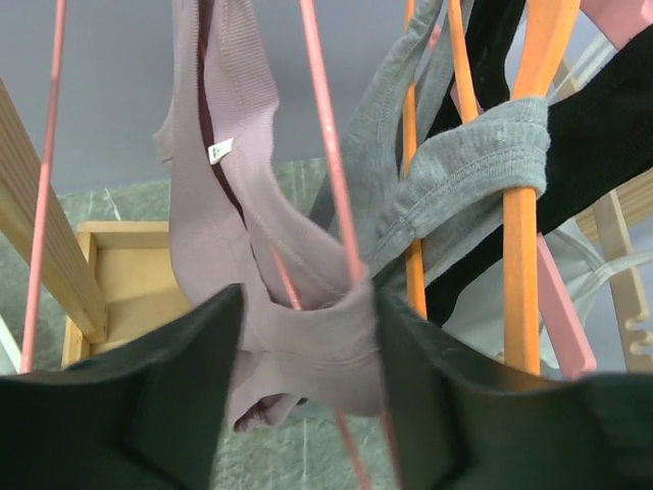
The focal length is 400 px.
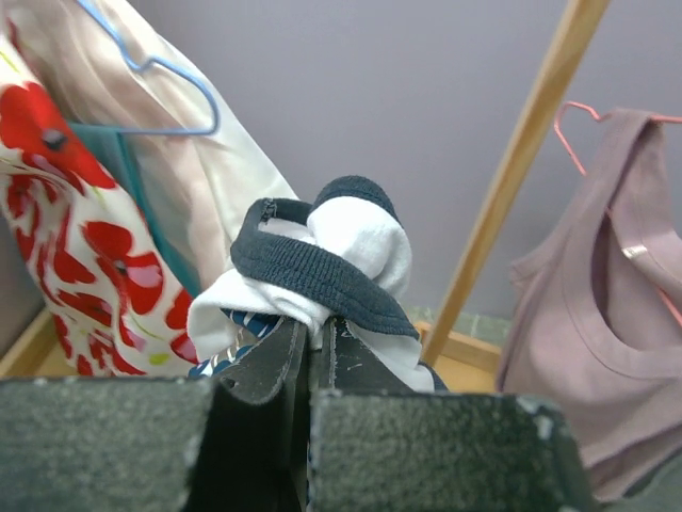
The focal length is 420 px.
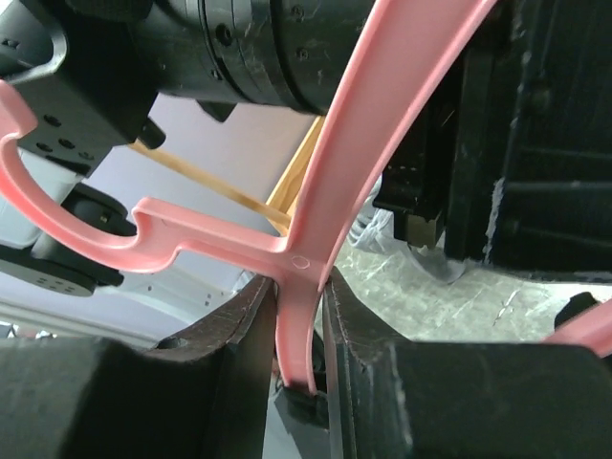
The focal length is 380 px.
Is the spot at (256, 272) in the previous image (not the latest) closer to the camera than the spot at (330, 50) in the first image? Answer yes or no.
Yes
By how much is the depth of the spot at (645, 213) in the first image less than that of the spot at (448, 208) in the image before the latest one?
25.0 cm
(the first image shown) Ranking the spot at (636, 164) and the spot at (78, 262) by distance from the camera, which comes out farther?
The spot at (78, 262)
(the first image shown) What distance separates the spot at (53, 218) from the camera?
Approximately 26.9 cm
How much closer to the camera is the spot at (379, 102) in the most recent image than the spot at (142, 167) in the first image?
47.8 cm
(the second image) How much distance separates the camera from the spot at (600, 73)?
Approximately 48.3 cm
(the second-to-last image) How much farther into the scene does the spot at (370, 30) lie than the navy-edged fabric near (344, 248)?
Approximately 35.0 cm
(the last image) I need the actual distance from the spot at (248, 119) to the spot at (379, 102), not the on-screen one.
Approximately 72.5 cm
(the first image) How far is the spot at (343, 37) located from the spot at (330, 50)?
Approximately 2.3 cm
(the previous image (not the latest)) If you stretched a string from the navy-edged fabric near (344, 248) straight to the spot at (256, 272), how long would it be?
Approximately 2.9 cm
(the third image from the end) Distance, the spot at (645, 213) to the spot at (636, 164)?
Approximately 26.8 cm
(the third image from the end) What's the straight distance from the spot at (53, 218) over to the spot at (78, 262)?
Approximately 8.1 cm
